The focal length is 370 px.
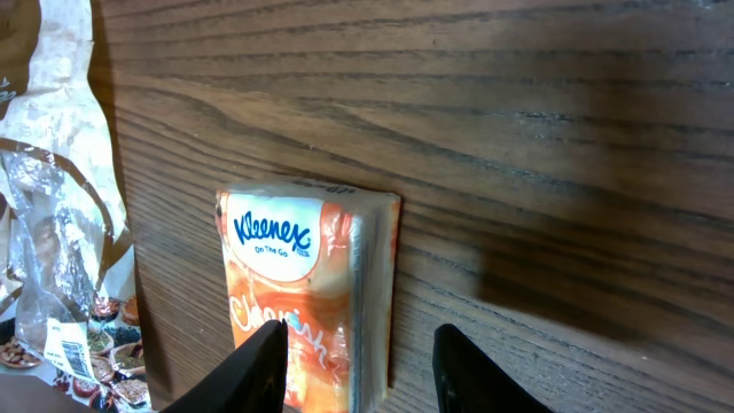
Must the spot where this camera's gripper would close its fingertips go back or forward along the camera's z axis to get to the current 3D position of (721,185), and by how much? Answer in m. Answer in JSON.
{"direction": "back", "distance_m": 0.020}

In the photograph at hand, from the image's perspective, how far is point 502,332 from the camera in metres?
0.10

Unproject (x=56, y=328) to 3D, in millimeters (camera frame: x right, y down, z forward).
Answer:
(-165, 66, 198)

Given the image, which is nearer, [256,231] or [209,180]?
[256,231]

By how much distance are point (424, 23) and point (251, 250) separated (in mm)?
79

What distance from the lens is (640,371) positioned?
90 mm

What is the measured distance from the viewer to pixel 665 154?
0.08m

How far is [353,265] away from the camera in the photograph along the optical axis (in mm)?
96

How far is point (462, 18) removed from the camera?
3.58 inches

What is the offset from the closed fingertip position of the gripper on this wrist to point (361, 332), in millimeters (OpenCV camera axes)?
(0, 1, 9)

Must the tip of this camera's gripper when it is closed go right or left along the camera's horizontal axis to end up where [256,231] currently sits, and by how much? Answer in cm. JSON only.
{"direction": "left", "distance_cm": 3.1}

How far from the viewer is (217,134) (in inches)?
5.65

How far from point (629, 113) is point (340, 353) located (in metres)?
0.09

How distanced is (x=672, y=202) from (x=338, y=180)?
0.09 metres

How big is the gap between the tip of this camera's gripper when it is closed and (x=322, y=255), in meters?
0.02

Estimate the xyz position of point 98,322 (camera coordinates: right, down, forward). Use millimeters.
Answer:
(-138, 61, 192)

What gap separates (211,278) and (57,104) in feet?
0.34

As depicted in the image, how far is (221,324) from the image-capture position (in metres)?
0.17

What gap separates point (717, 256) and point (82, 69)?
0.740 ft

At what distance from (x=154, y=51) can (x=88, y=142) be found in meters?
0.06

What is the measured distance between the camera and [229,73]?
5.22 inches

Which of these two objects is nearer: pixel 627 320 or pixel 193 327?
pixel 627 320

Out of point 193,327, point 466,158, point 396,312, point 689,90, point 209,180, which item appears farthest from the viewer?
point 193,327

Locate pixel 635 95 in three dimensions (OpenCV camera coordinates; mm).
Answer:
(58, -23, 78)

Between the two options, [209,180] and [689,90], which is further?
[209,180]

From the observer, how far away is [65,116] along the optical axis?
16.7 cm

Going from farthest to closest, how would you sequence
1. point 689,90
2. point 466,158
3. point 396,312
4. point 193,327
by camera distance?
1. point 193,327
2. point 396,312
3. point 466,158
4. point 689,90
